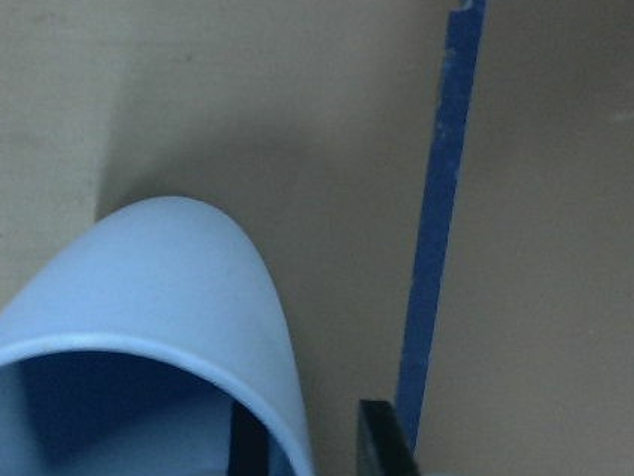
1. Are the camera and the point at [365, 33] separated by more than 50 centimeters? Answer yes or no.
no
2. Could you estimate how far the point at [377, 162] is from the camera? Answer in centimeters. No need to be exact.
approx. 22 centimeters
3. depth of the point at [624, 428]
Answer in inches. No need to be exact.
approx. 10 inches
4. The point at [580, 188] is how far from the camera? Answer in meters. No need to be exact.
approx. 0.22 meters
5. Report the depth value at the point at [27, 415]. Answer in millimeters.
approx. 193 millimeters
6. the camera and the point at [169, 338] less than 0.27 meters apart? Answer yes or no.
yes
